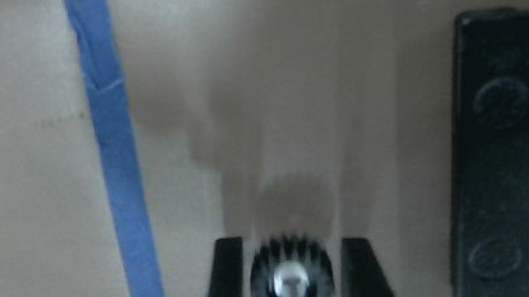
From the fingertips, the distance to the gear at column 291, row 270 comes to 0.006 m.
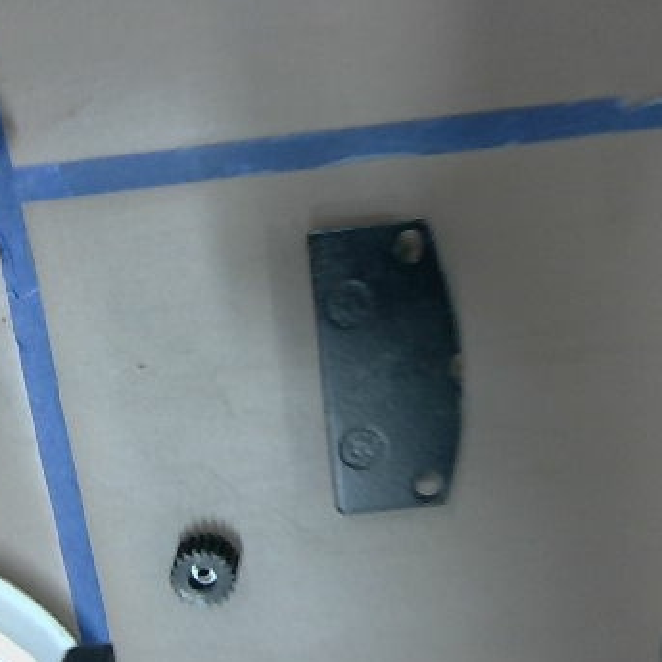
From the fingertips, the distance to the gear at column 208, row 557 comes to 0.128 m.
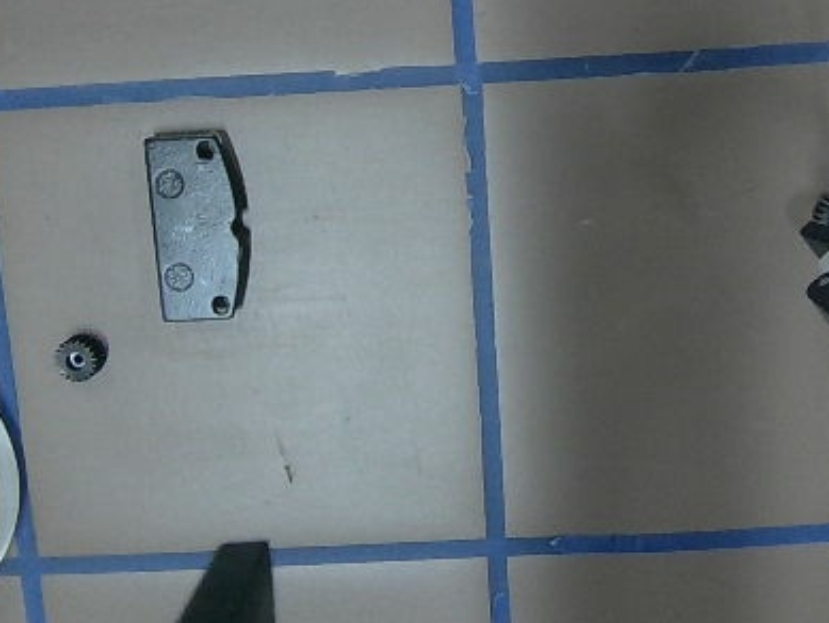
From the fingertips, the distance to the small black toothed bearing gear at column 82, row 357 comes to 0.382 m.
